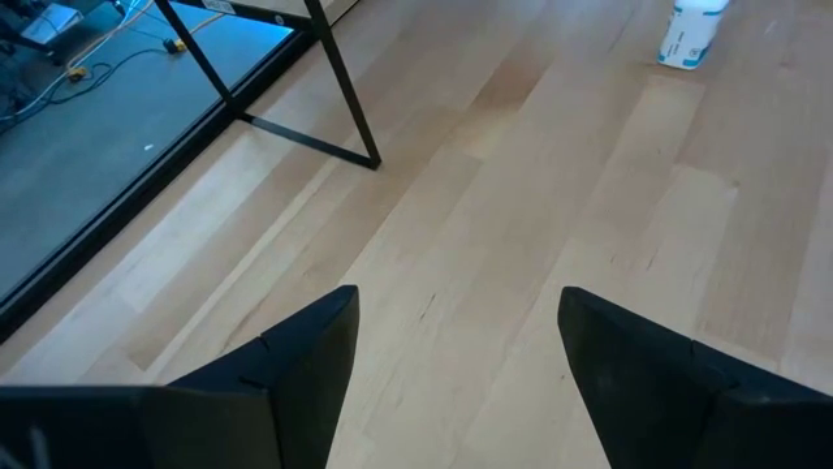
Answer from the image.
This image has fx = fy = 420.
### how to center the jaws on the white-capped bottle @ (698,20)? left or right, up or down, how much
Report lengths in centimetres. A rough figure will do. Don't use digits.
right: twenty-two centimetres / up: eleven centimetres

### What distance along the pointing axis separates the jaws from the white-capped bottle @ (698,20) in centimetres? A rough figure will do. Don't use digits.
thirty centimetres

